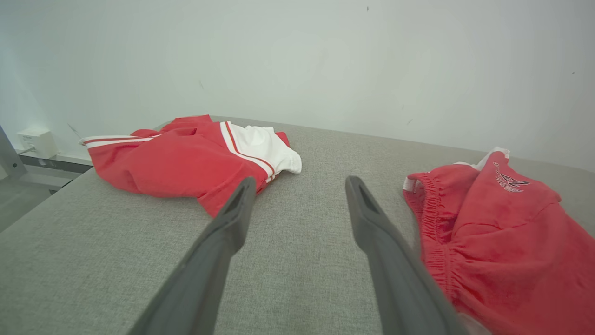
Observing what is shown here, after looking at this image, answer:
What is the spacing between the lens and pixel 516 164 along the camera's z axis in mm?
428

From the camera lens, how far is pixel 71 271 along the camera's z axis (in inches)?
6.93

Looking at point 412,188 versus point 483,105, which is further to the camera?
point 483,105

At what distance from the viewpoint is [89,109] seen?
0.642 metres

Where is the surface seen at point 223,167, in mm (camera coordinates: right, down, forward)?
(-77, -10, 230)

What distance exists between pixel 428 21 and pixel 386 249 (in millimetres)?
630

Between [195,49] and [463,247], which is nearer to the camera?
[463,247]

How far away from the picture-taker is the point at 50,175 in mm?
664

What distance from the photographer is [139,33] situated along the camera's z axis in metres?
0.538

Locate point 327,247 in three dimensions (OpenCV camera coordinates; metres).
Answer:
(0.028, 0.068, 0.217)

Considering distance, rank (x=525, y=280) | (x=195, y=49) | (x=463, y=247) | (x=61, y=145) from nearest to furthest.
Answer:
(x=525, y=280) → (x=463, y=247) → (x=195, y=49) → (x=61, y=145)

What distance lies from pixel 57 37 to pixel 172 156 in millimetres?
687

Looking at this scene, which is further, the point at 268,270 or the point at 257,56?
the point at 257,56

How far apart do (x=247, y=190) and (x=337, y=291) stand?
0.140 m

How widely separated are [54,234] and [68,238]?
19 millimetres

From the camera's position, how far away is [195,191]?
0.722ft

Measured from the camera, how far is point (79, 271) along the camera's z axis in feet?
0.580

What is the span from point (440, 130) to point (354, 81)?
0.286 meters

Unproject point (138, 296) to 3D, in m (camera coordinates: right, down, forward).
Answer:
(-0.124, 0.093, 0.167)

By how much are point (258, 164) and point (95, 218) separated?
0.176 metres

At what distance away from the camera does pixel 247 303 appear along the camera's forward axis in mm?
173

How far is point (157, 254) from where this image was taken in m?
0.196

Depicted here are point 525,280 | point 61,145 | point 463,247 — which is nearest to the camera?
point 525,280
